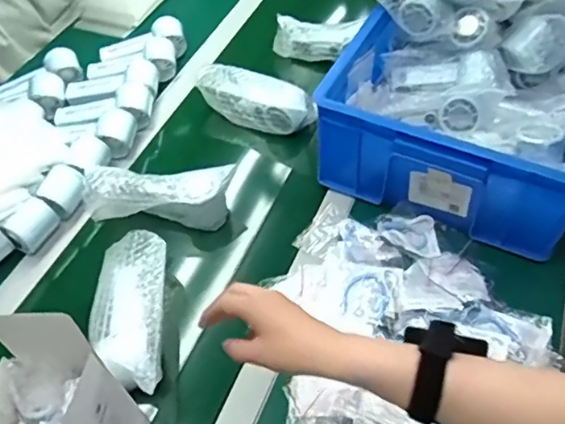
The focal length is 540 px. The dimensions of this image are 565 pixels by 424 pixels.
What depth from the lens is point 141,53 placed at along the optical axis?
37.37 inches

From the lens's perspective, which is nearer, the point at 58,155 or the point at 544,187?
the point at 544,187

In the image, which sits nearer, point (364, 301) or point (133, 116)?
point (364, 301)

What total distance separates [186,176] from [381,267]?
291 millimetres

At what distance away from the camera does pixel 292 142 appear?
2.940 feet

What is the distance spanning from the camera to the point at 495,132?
708 millimetres

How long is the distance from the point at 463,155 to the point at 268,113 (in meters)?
0.337

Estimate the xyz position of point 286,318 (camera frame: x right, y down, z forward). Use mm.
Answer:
(3, 87, 441)

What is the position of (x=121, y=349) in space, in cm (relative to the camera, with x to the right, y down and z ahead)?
(-17.8, 15.2, 60.4)

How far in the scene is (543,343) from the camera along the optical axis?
0.606 m

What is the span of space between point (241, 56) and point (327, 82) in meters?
0.318

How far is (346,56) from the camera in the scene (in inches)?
29.33

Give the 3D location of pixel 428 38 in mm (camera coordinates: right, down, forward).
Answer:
(211, -252, 781)

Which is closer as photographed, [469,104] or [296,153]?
[469,104]

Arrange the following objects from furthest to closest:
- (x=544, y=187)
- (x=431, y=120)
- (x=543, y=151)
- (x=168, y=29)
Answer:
1. (x=168, y=29)
2. (x=431, y=120)
3. (x=543, y=151)
4. (x=544, y=187)

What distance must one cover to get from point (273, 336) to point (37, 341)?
0.642 feet

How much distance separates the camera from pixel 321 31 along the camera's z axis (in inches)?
36.95

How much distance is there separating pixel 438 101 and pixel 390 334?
0.319m

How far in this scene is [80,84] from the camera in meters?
0.927

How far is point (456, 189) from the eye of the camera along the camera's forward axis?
2.270ft

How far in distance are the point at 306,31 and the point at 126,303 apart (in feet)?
1.856

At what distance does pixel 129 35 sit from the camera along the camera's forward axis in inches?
41.63

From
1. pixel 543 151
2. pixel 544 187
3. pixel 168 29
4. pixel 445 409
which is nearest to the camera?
pixel 445 409
